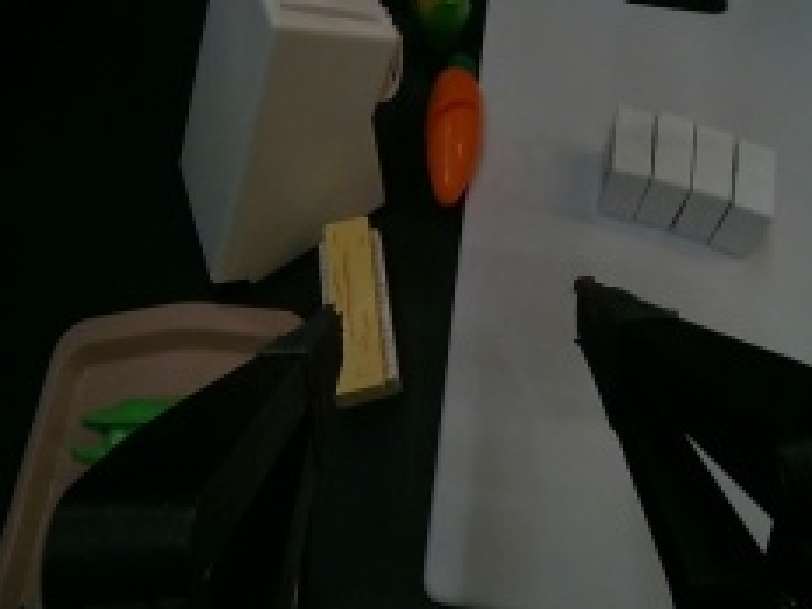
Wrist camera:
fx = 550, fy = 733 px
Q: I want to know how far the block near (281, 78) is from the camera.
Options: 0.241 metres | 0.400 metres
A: 0.241 metres
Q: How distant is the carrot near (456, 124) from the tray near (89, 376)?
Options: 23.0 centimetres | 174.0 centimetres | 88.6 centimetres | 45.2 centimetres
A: 23.0 centimetres
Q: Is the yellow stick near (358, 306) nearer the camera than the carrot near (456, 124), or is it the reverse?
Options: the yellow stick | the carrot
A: the yellow stick
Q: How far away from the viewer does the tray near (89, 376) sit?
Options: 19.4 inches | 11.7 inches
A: 11.7 inches
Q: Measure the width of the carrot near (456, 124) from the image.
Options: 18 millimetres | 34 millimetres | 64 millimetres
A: 34 millimetres
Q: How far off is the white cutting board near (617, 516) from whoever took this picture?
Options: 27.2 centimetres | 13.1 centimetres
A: 27.2 centimetres
